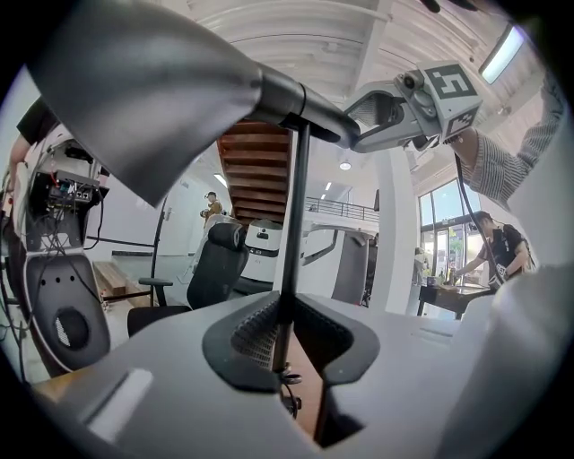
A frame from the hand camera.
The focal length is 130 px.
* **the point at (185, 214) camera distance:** 3.15 metres
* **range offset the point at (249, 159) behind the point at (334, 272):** 0.87 metres
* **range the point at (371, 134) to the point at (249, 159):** 2.44 metres
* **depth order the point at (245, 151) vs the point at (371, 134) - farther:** The point at (245, 151)
